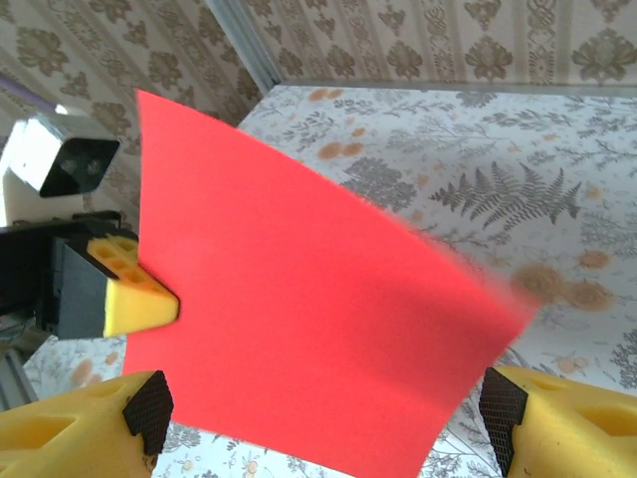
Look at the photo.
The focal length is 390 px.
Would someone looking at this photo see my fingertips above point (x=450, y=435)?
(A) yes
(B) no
A
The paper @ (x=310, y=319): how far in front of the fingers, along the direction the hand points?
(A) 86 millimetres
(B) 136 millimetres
A
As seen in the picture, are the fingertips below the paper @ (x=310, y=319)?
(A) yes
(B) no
A
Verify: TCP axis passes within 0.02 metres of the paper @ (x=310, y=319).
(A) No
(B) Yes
A
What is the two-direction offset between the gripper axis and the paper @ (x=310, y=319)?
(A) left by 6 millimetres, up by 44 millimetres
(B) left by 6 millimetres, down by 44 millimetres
B
